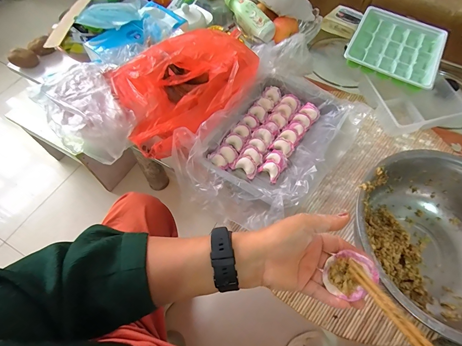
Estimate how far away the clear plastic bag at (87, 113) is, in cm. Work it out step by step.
Endpoints: (62, 70), (114, 162)
Actual size ~ 19.9 cm
Apparent size = sqrt((114 - 62)**2 + (162 - 70)**2) = 106 px
Focal length ~ 260 px
Depth = focal length * actual size / apparent size = 260 * 19.9 / 106 = 48.8 cm
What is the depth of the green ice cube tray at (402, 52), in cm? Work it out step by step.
Endpoints: (354, 33), (440, 62)
Actual size ~ 21.5 cm
Apparent size = sqrt((440 - 354)**2 + (62 - 33)**2) = 91 px
Depth = focal length * actual size / apparent size = 260 * 21.5 / 91 = 61.4 cm
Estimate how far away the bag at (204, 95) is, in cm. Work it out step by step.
Endpoints: (129, 139), (244, 44)
Actual size ~ 31.3 cm
Apparent size = sqrt((244 - 129)**2 + (139 - 44)**2) = 149 px
Depth = focal length * actual size / apparent size = 260 * 31.3 / 149 = 54.6 cm
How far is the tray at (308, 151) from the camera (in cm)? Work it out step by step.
Endpoints: (316, 86), (207, 201)
Actual size ~ 33.5 cm
Apparent size = sqrt((316 - 207)**2 + (201 - 86)**2) = 158 px
Depth = focal length * actual size / apparent size = 260 * 33.5 / 158 = 55.1 cm
